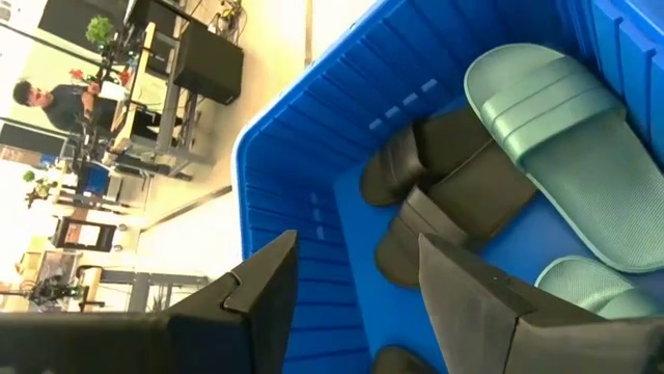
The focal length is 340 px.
The person at (47, 99) — depth? I need it in cm. Answer: That's 353 cm.
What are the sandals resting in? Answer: They are resting in a blue plastic bin.
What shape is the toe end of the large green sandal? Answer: Rounded
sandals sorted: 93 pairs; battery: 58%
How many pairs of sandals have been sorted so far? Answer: 93 pairs
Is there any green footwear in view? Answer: Yes, there are green slide sandals in view.
Where along the depth axis is the spot at pixel (284, 315), counting from the camera? I need it in cm. Answer: The spot at pixel (284, 315) sits about 8 cm away.
